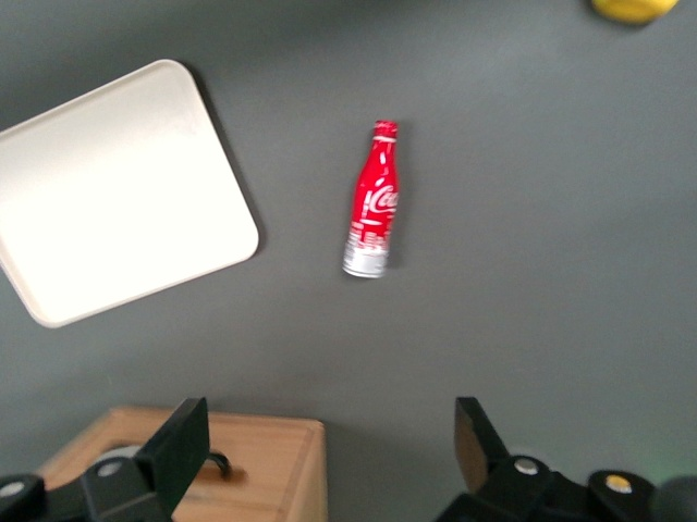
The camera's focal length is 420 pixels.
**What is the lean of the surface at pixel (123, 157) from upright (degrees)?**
89°.

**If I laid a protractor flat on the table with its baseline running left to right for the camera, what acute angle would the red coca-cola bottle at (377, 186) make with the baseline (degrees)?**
80°.

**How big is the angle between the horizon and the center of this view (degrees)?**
74°.

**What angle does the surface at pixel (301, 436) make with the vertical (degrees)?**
1°.

